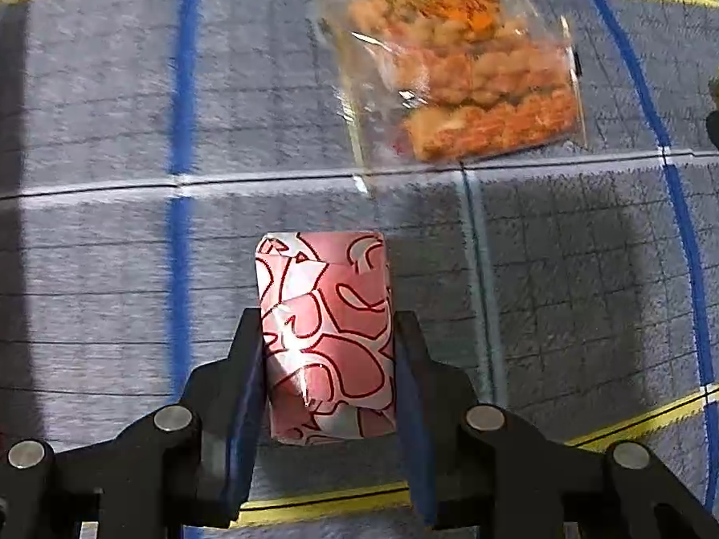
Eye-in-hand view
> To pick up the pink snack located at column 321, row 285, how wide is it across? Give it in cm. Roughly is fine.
3
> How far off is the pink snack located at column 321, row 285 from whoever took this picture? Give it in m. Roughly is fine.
0.11
